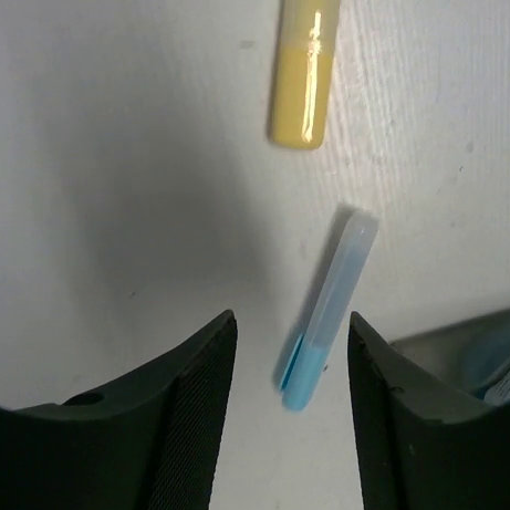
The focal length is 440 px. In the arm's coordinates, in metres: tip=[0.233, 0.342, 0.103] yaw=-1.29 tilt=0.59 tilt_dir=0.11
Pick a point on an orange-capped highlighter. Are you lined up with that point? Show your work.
Orange-capped highlighter: at (310, 21)
Spot straight below the gripper: (279, 252)
Error right in the picture ≈ 0.014 m
Error up in the picture ≈ 0.108 m
Picture right, in the arm's axes = (cos(yaw), sin(yaw)) = (cos(-1.29), sin(-1.29)) = (0.277, -0.961)
Picture up, in the arm's axes = (-sin(yaw), cos(yaw)) = (0.961, 0.277)
Move = error right × picture right + error up × picture up = 0.014 × (0.277, -0.961) + 0.108 × (0.961, 0.277) = (0.108, 0.016) m
Target = tip + move = (0.233, 0.342) + (0.108, 0.016) = (0.341, 0.358) m
Distance to move = √(0.108² + 0.016²) = 0.109 m
Lined up (within 0.02 m)? 0.109 ≥ 0.02, so no
